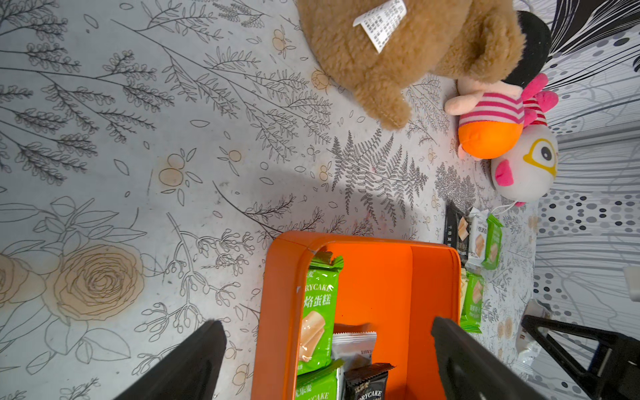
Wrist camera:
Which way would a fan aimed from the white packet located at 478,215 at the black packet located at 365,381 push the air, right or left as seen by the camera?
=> Left.
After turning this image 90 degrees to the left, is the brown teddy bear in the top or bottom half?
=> Top.
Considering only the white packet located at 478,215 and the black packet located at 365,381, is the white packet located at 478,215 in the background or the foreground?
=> The background.
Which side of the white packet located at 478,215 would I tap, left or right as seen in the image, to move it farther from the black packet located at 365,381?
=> Left.
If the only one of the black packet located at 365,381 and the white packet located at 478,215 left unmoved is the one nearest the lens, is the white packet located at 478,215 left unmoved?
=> No.
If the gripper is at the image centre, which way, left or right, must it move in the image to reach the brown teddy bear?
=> Right.
